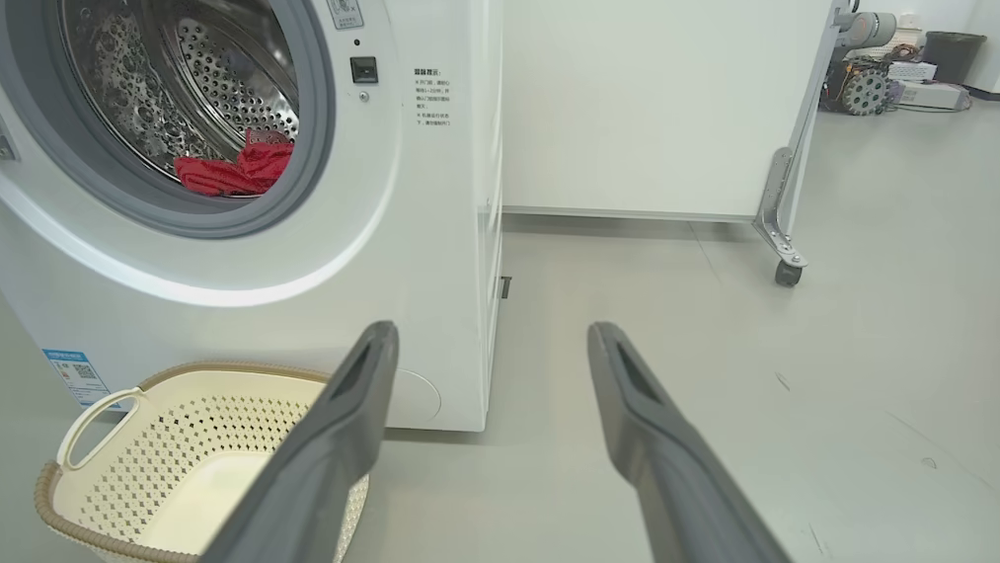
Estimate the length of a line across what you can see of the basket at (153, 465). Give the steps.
Actual size ≈ 21.9 cm
Edge pixels: (92, 549), (230, 363)
Apparent size = √((230 − 92)² + (549 − 363)²) = 232 px
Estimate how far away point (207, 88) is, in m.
0.708
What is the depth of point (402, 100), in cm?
38.8
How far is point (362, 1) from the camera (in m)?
0.361
